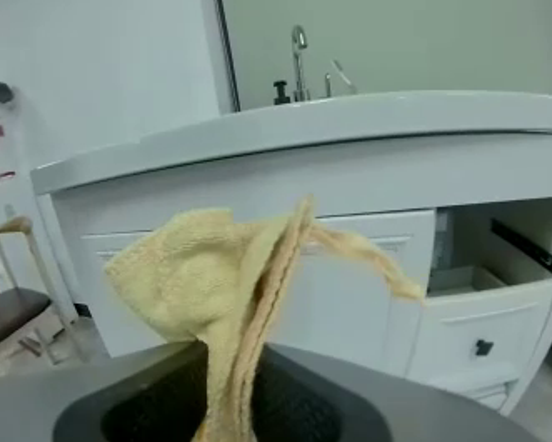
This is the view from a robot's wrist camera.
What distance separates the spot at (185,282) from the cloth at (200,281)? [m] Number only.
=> 0.006
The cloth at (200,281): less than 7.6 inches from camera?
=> yes
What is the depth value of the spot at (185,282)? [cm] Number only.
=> 9.3
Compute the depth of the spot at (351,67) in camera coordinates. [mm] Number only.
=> 816
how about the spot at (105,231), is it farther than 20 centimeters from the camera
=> yes
